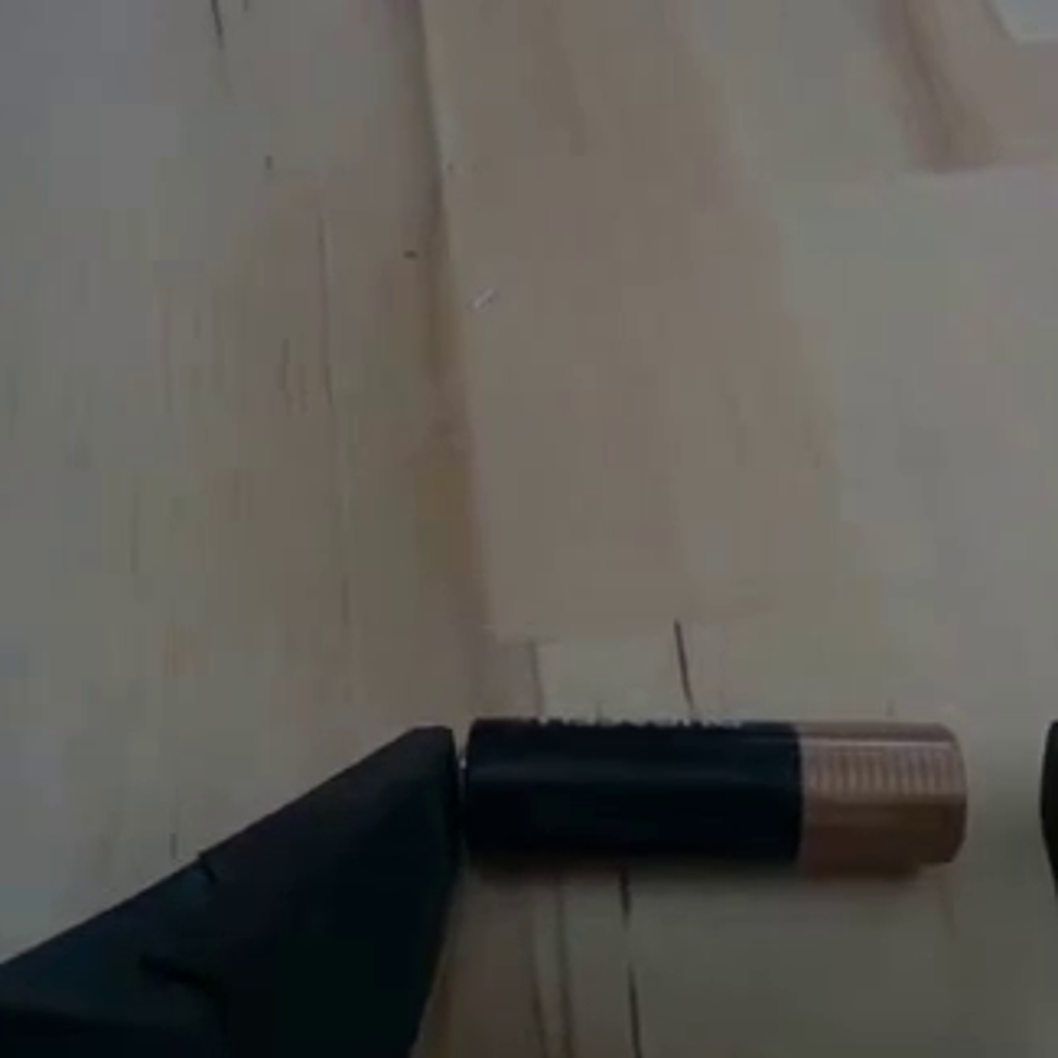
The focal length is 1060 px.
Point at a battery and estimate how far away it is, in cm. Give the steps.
Pixel: (805, 795)
Edge pixels: (463, 788), (964, 799)
Size in the image = √((964 - 463)² + (799 - 788)²) = 501 px
Real size ≈ 5.0 cm
Depth = focal length · real size / size in the image = 1060 · 5.0 / 501 = 10.6 cm
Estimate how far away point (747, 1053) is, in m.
0.102
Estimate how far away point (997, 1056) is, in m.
0.103
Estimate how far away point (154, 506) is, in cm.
12.6
